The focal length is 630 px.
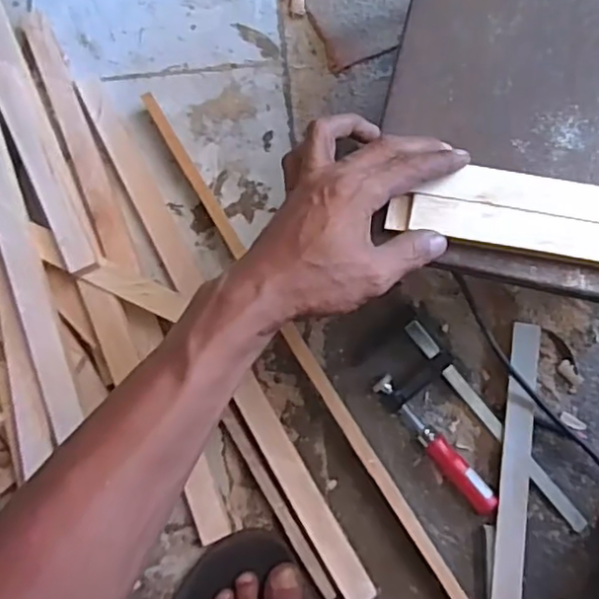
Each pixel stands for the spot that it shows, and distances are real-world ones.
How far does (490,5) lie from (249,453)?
1.455 ft

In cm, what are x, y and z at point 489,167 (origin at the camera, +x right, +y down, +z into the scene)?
(13.0, -9.1, 40.9)

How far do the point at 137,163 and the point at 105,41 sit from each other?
0.165m

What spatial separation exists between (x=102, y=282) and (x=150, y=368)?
0.292 metres

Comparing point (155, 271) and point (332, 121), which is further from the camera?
point (155, 271)

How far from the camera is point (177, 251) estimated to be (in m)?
0.668

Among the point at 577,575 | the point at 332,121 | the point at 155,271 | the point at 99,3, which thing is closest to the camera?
the point at 332,121

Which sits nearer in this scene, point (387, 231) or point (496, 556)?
point (387, 231)

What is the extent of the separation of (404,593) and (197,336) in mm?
372

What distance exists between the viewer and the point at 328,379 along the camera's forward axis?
627mm

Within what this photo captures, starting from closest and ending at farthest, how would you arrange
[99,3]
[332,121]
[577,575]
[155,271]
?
[332,121] → [577,575] → [155,271] → [99,3]

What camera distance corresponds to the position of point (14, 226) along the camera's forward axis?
636 mm

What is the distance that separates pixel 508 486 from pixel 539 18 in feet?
1.348

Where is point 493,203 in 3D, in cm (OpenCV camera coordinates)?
(12.7, -6.3, 39.3)

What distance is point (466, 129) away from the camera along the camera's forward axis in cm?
41.6

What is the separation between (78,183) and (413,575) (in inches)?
19.76

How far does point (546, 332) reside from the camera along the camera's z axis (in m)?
0.615

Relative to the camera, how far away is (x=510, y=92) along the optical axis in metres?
0.420

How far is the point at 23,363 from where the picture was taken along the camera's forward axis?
61.4 cm

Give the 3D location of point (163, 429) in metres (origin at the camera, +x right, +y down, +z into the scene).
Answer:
(-0.066, 0.063, 0.343)

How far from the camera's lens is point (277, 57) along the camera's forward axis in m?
0.710

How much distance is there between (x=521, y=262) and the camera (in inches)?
15.57

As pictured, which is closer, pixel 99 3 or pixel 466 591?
pixel 466 591
